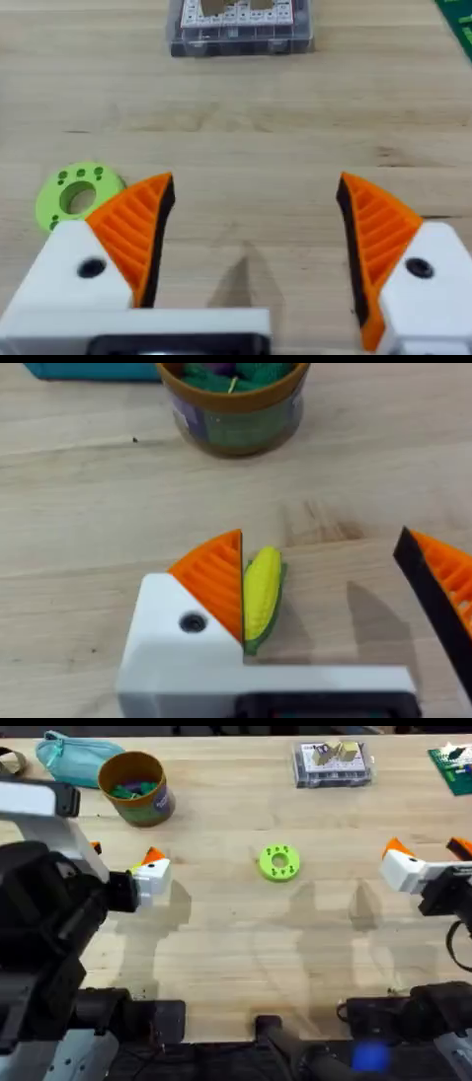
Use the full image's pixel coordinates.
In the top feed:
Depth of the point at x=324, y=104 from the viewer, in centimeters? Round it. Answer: 34
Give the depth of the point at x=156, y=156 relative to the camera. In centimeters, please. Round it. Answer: 34
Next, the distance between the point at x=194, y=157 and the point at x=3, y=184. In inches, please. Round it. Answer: 7
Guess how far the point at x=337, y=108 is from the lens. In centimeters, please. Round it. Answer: 34
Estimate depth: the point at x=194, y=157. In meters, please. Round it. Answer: 0.33
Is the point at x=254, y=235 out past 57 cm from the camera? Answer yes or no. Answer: no
